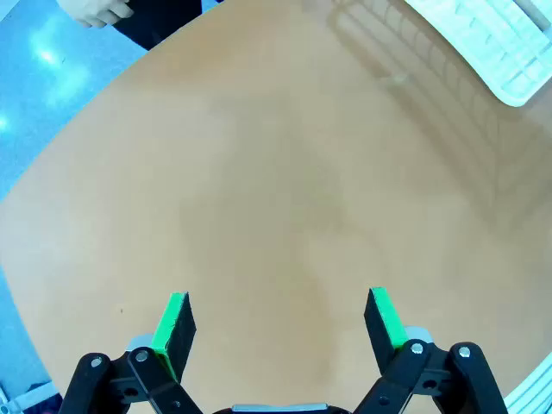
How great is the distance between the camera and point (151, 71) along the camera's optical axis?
32.7 centimetres

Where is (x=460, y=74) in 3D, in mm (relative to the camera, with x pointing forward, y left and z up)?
(287, -209, 155)

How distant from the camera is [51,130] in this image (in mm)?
1172

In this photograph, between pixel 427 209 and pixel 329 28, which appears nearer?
pixel 427 209

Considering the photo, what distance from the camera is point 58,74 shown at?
3.953 feet

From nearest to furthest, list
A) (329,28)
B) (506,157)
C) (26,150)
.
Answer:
(506,157) → (329,28) → (26,150)

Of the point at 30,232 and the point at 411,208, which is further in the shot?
the point at 30,232

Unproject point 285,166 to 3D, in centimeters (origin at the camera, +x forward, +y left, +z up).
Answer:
(29.5, -1.0, 4.3)

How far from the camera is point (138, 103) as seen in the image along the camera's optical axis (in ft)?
1.061

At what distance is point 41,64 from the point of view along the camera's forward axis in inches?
48.45

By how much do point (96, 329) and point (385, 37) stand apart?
1.528 ft

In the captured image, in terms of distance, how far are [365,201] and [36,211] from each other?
0.398 m

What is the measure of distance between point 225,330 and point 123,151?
0.221 meters

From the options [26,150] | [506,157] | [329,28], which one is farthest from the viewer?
[26,150]

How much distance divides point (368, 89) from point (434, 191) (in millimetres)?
122

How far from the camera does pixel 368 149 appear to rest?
0.947 feet

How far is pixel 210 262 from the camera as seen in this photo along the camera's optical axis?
29.1 centimetres

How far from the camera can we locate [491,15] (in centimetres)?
28.6

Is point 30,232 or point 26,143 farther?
point 26,143

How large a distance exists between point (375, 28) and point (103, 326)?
45.7 centimetres

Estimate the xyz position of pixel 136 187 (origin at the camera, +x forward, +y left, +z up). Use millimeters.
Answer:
(310, 148, 26)

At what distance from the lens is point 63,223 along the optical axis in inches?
12.47

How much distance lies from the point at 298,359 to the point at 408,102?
0.911 feet
